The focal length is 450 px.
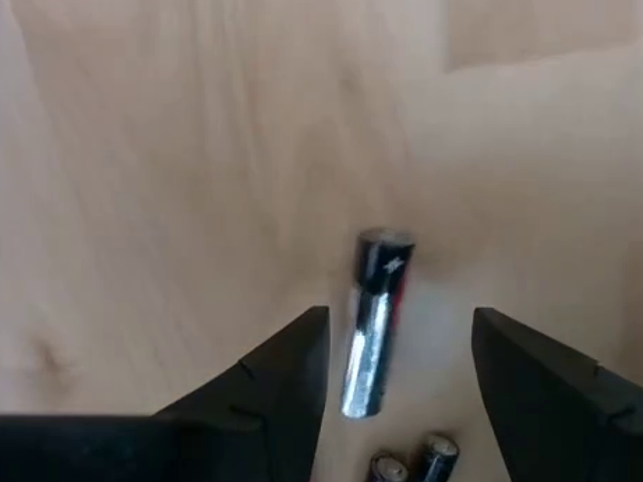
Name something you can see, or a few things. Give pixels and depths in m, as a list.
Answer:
- silvery cylindrical battery [373,326]: 0.118 m

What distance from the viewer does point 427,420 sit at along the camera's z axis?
0.134 meters

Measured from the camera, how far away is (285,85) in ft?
0.354

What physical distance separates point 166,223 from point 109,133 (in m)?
0.025

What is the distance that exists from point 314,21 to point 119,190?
0.203ft

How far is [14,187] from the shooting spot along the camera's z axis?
11.6 cm

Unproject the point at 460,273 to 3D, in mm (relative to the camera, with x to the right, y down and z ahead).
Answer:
(38, 9, 121)

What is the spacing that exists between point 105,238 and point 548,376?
0.106 meters

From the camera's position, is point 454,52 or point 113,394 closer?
point 454,52

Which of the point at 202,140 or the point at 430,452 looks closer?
the point at 202,140

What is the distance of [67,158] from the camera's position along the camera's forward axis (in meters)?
0.114

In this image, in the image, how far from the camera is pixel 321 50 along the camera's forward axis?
0.347 feet

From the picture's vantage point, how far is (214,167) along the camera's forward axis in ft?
0.373

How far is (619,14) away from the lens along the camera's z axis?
0.102 meters

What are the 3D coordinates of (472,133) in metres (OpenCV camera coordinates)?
(0.038, -0.027, 0.110)

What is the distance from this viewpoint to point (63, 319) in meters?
0.126

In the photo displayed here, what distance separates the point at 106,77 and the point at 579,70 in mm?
112
